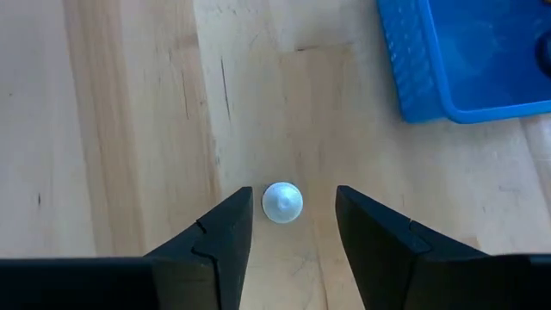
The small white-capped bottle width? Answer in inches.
0.7 inches
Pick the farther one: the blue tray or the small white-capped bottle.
the blue tray
